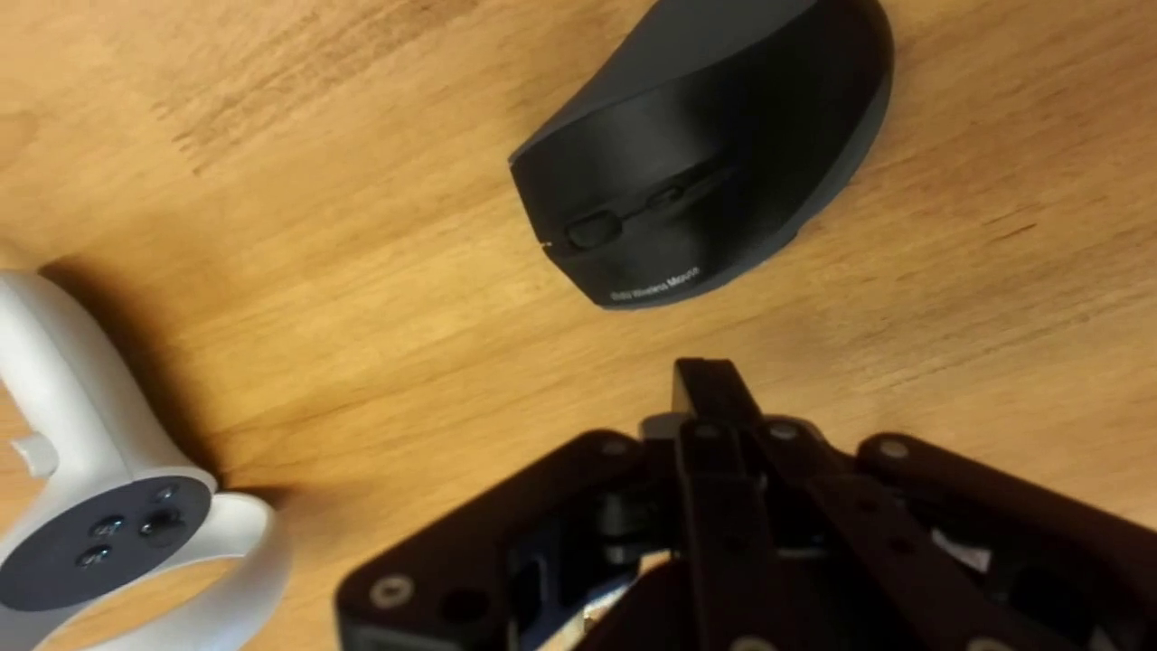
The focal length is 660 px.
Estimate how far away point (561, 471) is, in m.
0.11
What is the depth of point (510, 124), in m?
0.19
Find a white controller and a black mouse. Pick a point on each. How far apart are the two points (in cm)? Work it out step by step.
White controller: at (130, 516), depth ≈ 22.8 cm
Black mouse: at (705, 146), depth ≈ 15.4 cm
Gap across the image ≈ 21.3 cm
Depth gap = 22.8 − 15.4 = 7.4 cm
Distance = √(gap across the image² + depth gap²) = √(21.3² + 7.4²) = 22.5 cm
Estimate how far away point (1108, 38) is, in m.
0.17
